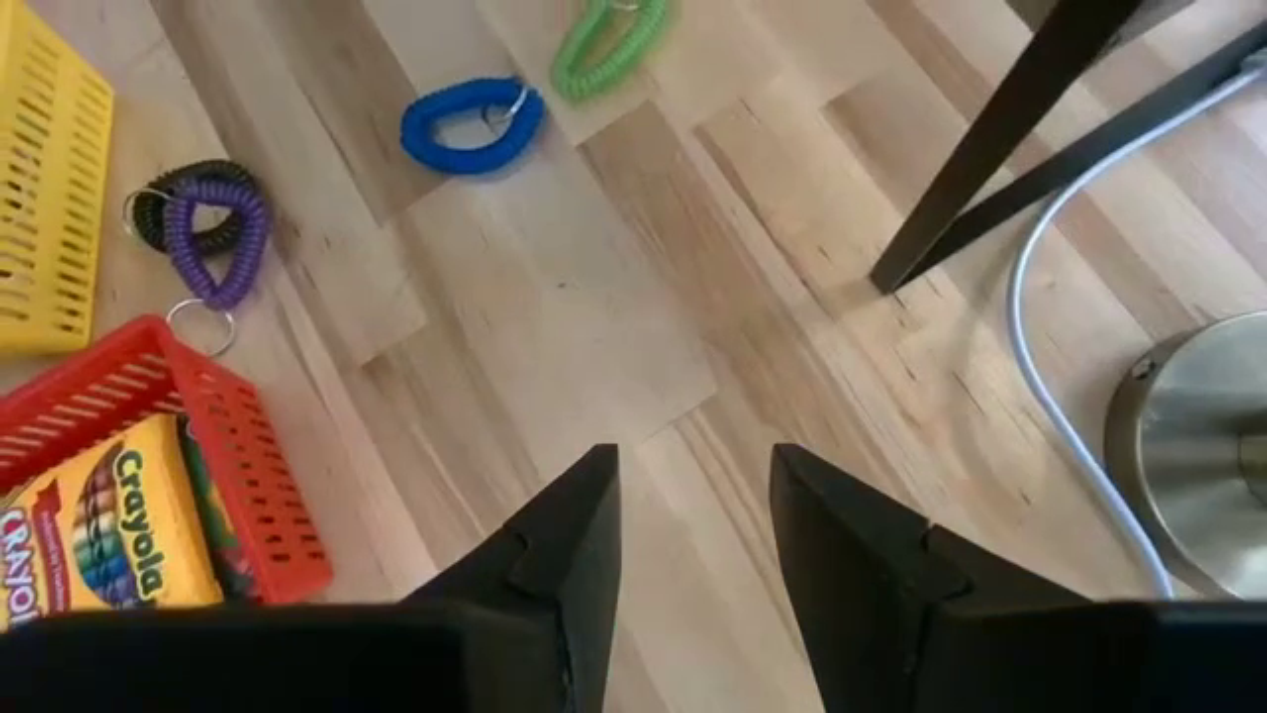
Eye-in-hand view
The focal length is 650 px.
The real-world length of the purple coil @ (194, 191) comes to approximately 53 mm.
